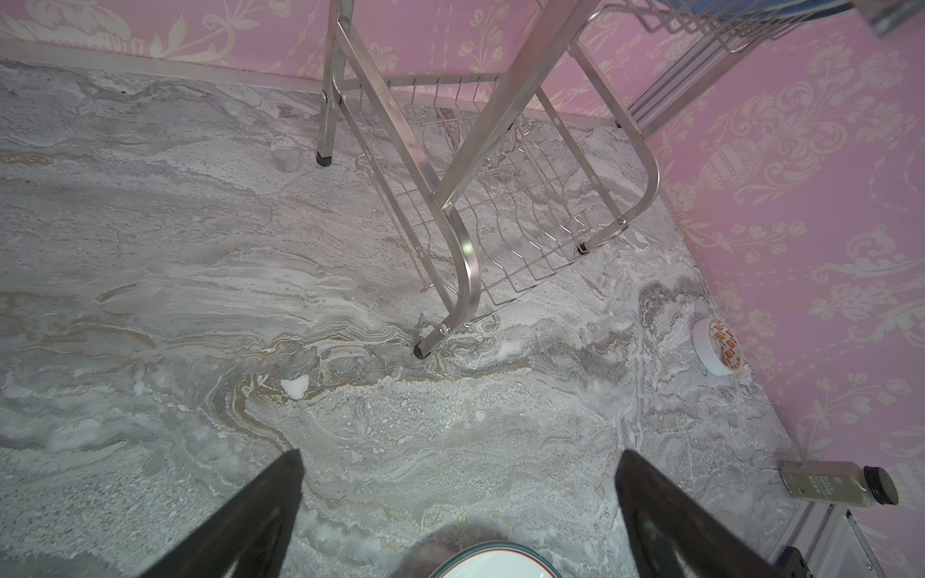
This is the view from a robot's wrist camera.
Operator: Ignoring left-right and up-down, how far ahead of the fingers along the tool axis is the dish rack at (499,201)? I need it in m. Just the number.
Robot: 0.407
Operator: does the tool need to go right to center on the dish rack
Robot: Yes.
